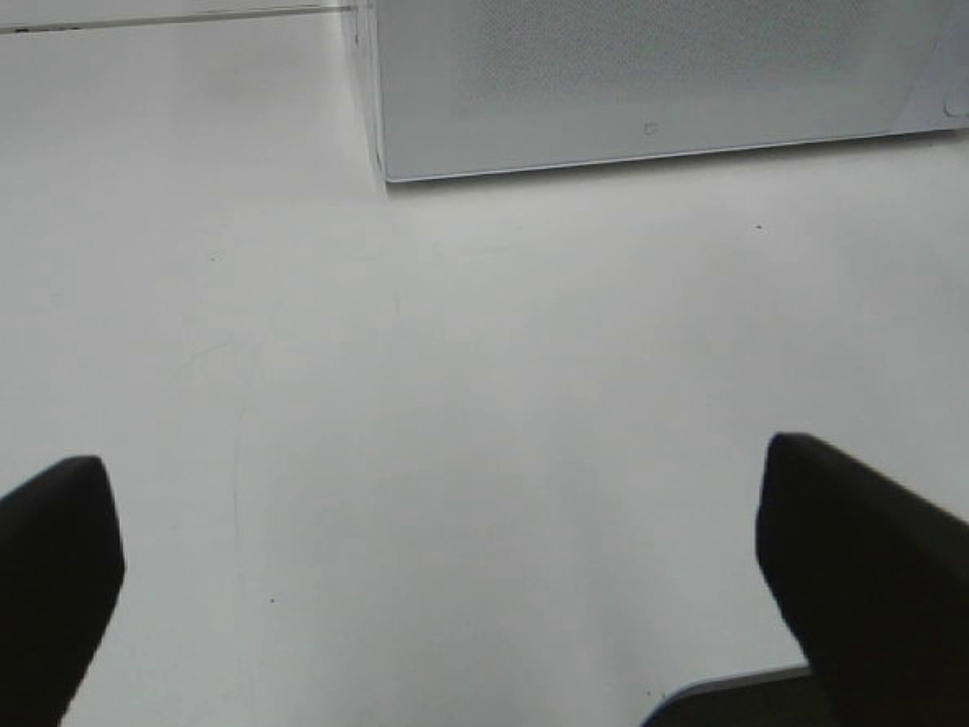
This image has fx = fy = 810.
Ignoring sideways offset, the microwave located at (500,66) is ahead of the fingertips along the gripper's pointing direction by 39.0 cm.
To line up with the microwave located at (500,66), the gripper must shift right.
